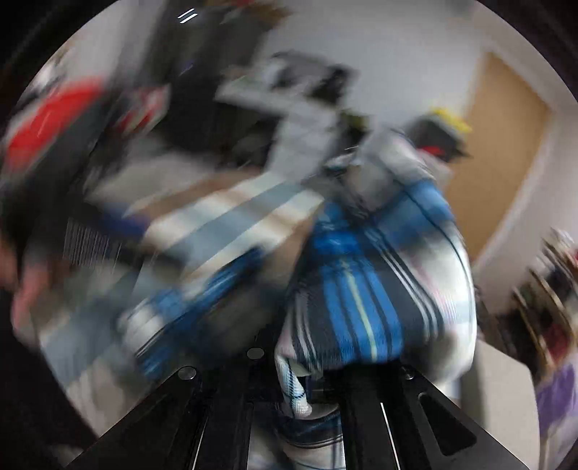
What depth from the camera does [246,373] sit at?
0.068 metres

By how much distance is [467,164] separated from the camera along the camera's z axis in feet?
4.515

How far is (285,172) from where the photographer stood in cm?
151.7

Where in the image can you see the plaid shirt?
(376, 289)

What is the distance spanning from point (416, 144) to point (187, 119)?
1.798 meters

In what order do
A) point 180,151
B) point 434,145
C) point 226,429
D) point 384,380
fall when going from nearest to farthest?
point 226,429 → point 384,380 → point 434,145 → point 180,151

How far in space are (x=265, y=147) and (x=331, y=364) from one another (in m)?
1.692

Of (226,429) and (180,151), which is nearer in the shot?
(226,429)

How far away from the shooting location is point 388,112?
55.78 inches

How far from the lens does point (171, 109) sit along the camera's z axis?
148.0 centimetres

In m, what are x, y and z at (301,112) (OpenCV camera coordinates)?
(0.025, -0.896, 1.279)

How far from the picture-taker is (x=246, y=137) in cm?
155.1

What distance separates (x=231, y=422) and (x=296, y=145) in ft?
5.082

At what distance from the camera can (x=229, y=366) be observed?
0.071 meters

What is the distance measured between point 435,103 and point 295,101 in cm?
111.7

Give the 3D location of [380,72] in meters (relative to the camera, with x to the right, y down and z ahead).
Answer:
(0.651, -1.385, 1.262)

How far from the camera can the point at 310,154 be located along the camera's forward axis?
4.612ft

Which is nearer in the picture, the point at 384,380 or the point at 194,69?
the point at 384,380
